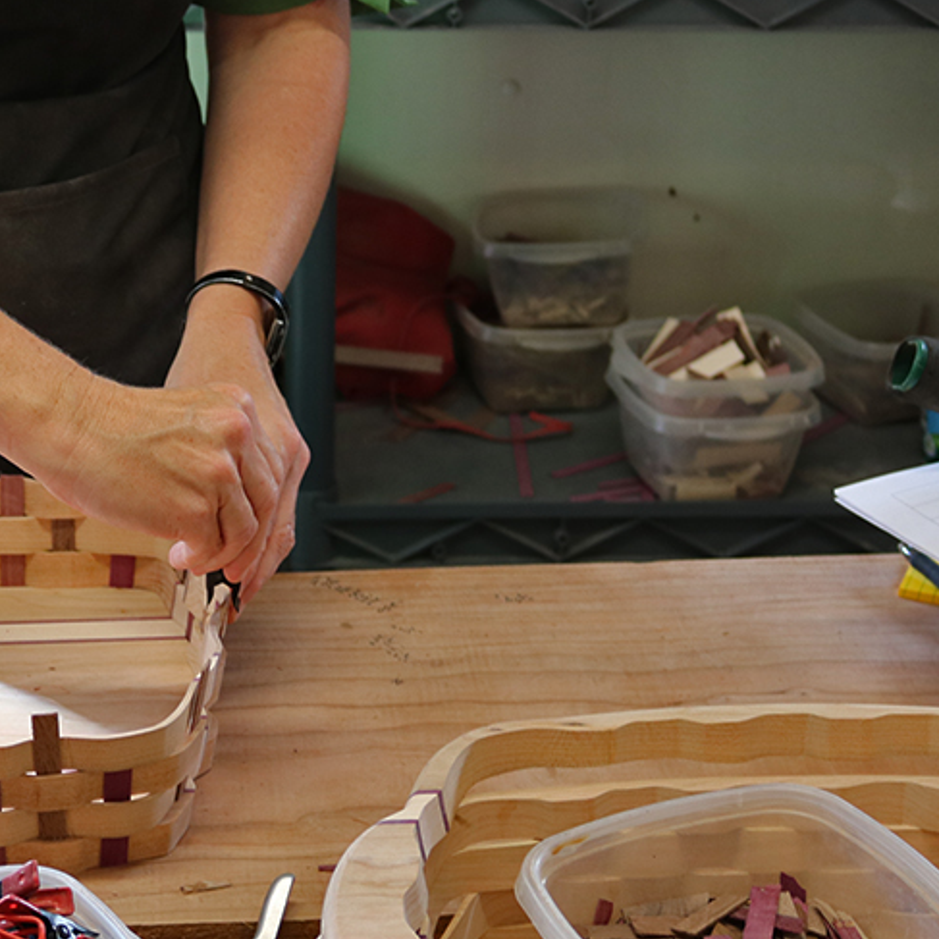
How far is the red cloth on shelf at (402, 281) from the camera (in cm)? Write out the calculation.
Edges: (394, 199), (394, 397)
Actual span ≈ 29.6 cm
Span in pixels = 397 - 199 = 198 px
Focal length ≈ 1810 px
Distance = focal length * actual span / span in pixels = 1810 * 29.6 / 198 = 270.6 cm
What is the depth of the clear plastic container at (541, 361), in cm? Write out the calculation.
Edges: (456, 333), (611, 333)
Actual span ≈ 23.2 cm
Span in pixels = 611 - 456 = 155 px
Distance = focal length * actual span / span in pixels = 1810 * 23.2 / 155 = 270.9 cm
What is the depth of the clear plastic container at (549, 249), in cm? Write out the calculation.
Edges: (474, 230), (640, 230)
Actual span ≈ 24.7 cm
Span in pixels = 640 - 474 = 166 px
Distance = focal length * actual span / span in pixels = 1810 * 24.7 / 166 = 269.3 cm
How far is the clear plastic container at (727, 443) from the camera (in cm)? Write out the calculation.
Edges: (613, 392), (819, 418)
Actual span ≈ 28.0 cm
Span in pixels = sqrt((819 - 613)^2 + (418 - 392)^2) = 208 px
Distance = focal length * actual span / span in pixels = 1810 * 28.0 / 208 = 243.7 cm
